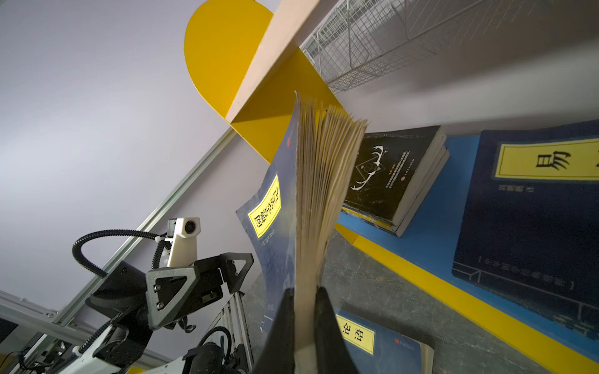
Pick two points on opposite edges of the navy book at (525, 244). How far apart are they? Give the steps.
True size ~ 13.8 cm
Edge pixels: (525, 130), (525, 307)
Size in the image = 307 - 130 = 177 px
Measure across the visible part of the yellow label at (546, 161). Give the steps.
True size ~ 3.0 cm
Edge pixels: (546, 142), (546, 179)
Size in the image = 179 - 142 = 37 px
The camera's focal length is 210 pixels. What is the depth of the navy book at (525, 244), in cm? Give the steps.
Depth = focal length * true size / size in the image = 210 * 13.8 / 177 = 16.4 cm
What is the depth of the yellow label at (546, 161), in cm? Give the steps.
Depth = focal length * true size / size in the image = 210 * 3.0 / 37 = 17.0 cm
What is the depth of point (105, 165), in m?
0.594
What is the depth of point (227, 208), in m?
0.743
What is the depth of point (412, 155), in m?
0.300
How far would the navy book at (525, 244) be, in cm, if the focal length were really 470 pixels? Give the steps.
Depth = focal length * true size / size in the image = 470 * 13.8 / 177 = 36.6 cm
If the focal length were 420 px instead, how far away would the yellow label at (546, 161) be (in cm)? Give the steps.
Depth = focal length * true size / size in the image = 420 * 3.0 / 37 = 34.1 cm
